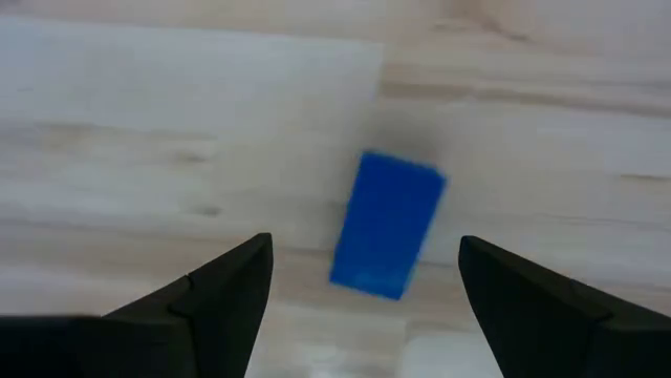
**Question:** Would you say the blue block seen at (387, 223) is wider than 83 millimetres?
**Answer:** No

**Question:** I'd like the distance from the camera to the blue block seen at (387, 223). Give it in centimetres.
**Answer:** 14.8 centimetres

